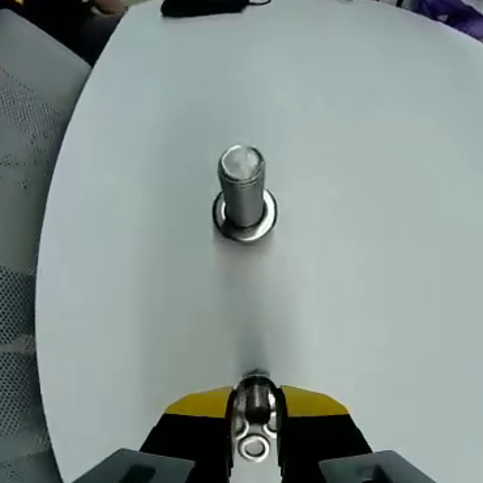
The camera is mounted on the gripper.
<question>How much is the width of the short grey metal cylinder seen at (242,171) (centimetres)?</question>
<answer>1.8</answer>
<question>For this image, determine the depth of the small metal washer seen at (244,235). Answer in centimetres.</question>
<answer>15.2</answer>
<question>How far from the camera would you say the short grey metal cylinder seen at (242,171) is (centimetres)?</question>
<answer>10.4</answer>
